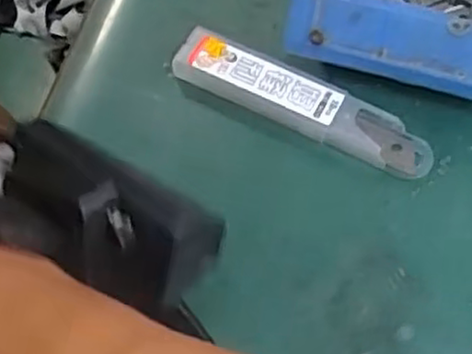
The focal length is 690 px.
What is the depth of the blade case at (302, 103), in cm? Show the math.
Opposite edges: (178, 48), (433, 161)
Actual span ~ 13.0 cm
Span in pixels = sqrt((433 - 178)**2 + (161 - 48)**2) = 279 px
Depth = focal length * actual span / span in pixels = 690 * 13.0 / 279 = 32.2 cm
